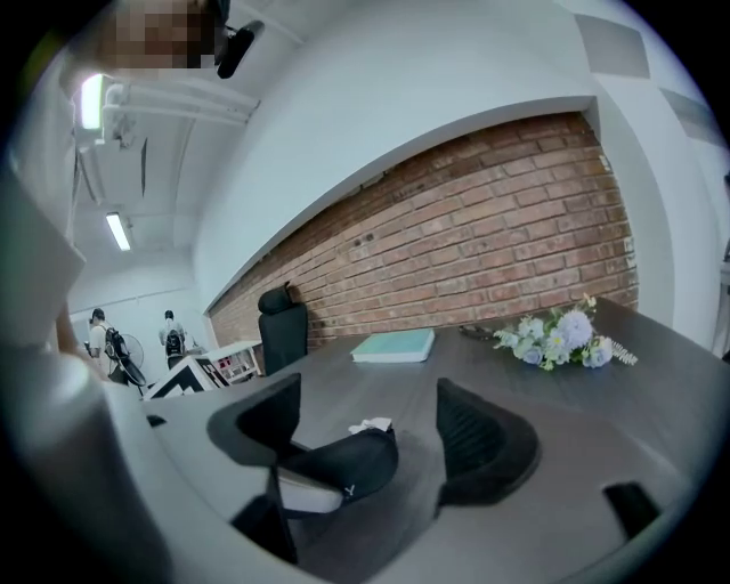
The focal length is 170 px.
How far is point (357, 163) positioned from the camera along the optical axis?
56.4 centimetres

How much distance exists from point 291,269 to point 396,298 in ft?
2.41

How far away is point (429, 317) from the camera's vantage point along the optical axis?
2.182 ft

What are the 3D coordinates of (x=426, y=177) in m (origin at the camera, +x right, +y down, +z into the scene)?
(0.229, -0.446, 0.573)

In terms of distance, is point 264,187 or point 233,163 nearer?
point 264,187

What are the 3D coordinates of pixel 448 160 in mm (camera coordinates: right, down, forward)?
(308, -497, 514)

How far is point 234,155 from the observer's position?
3.776 ft

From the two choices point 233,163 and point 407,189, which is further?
point 233,163

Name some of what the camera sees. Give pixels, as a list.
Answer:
- case [341,463]

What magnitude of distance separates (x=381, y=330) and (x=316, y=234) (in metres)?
0.62

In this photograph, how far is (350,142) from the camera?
561 mm

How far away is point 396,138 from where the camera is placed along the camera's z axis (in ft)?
1.55

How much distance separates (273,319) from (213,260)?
5.206ft

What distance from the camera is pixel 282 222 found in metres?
0.84

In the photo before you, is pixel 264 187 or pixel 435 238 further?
pixel 264 187

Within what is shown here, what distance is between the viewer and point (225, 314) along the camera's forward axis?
217.3cm

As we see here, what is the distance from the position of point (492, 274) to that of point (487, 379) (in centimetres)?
39.3

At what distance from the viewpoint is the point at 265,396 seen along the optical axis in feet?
0.20
